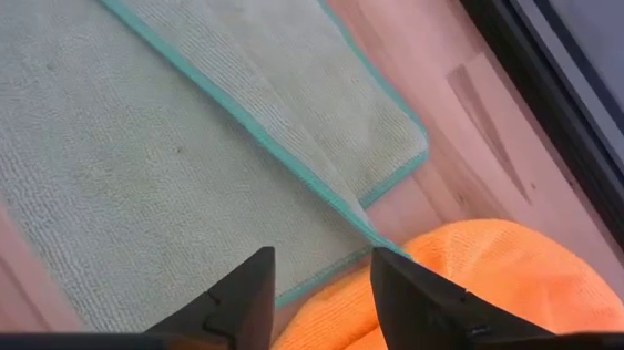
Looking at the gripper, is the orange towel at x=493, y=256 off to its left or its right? right
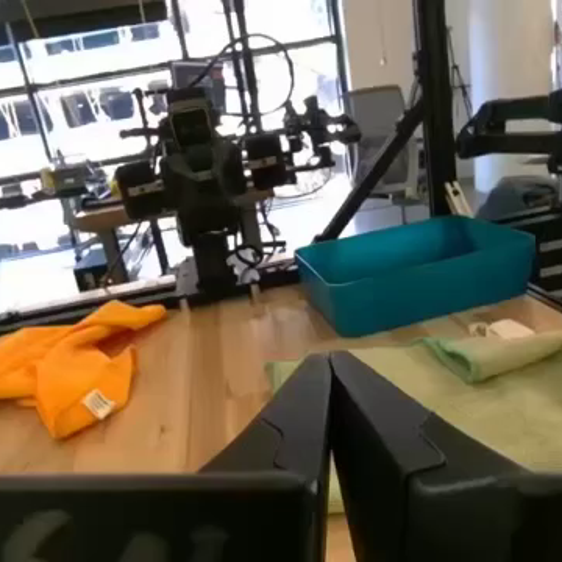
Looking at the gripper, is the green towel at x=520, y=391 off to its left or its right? right
